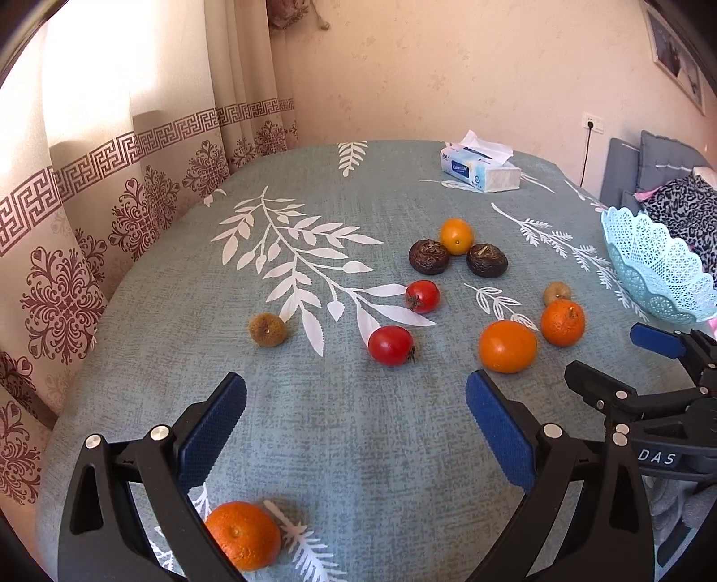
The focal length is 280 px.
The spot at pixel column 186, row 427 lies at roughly 6.7 cm from the camera.
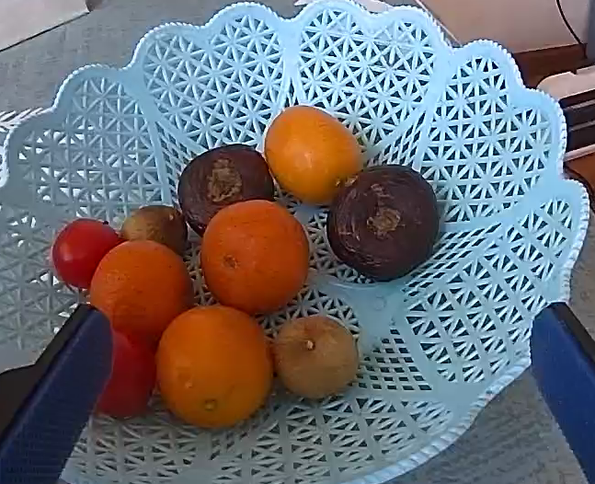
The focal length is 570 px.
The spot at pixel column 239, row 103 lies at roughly 25.5 cm from the camera.
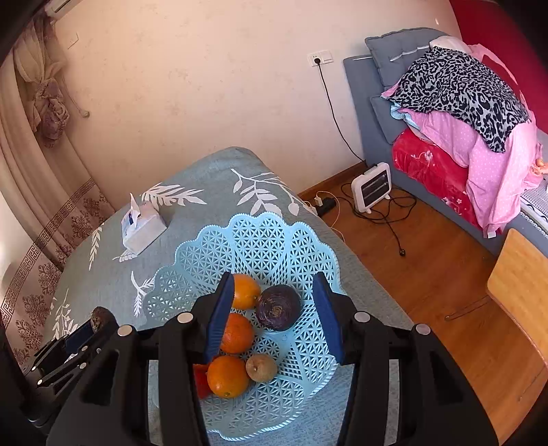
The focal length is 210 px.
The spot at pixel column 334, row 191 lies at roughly 144.9 cm from the camera.
